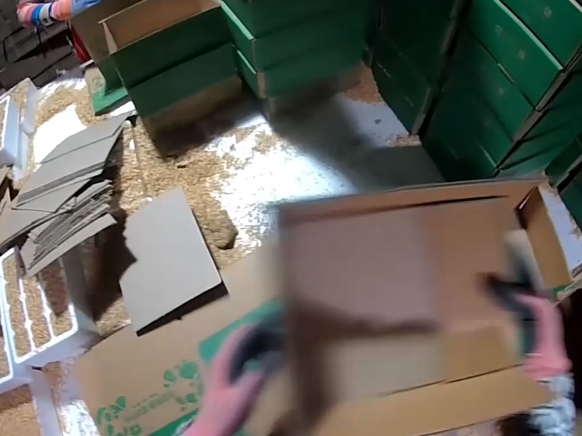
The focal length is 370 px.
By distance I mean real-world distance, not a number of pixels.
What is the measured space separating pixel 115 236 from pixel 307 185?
41.0 cm

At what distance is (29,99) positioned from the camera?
93.9 cm

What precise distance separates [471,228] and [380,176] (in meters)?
0.46

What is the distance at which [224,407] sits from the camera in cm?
33.2

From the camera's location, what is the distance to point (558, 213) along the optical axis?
74.0 cm

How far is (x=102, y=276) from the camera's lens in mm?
648

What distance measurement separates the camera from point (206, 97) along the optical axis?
0.82 m

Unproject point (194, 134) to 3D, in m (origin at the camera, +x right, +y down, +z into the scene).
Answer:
(-0.229, -0.201, 0.860)

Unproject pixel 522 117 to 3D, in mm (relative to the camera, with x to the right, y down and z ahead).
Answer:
(343, -158, 468)

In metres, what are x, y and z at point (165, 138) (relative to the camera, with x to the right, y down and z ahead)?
(-0.298, -0.194, 0.846)

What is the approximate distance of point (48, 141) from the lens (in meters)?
0.91

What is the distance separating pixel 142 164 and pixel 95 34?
0.39 meters

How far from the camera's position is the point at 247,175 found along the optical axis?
807 mm

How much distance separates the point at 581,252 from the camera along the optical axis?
0.68 m

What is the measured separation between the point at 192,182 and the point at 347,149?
0.35m

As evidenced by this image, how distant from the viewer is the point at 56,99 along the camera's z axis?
967mm
